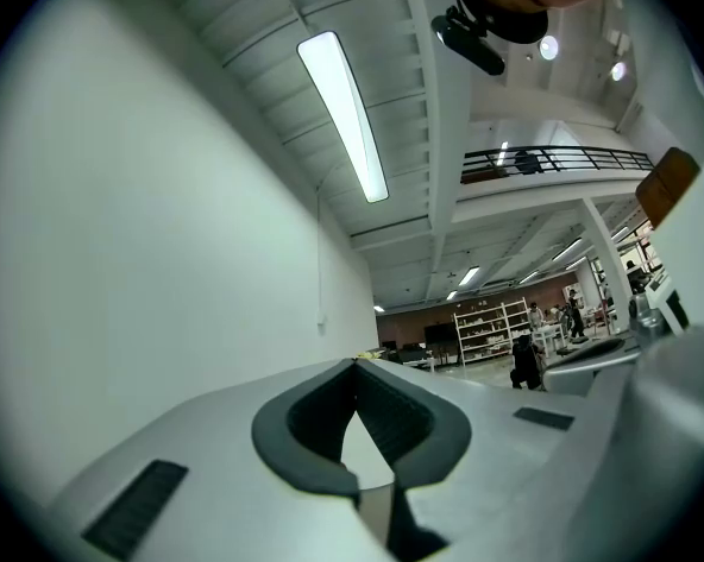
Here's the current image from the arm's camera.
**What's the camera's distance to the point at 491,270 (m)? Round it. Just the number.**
4.15

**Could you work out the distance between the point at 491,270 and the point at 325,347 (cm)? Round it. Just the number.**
499

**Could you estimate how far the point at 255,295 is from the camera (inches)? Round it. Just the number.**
29

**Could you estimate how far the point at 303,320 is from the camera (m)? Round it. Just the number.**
1.07

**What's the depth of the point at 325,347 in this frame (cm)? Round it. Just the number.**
125

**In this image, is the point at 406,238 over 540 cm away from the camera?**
No.

